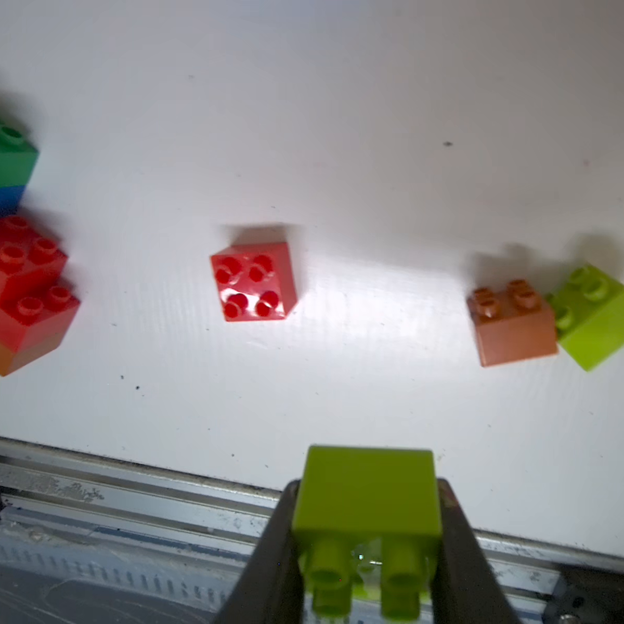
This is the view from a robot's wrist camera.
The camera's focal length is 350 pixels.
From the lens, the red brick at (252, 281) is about 16.1 cm away.
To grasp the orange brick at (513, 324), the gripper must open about 3.1 cm.
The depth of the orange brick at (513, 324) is 14.3 cm.
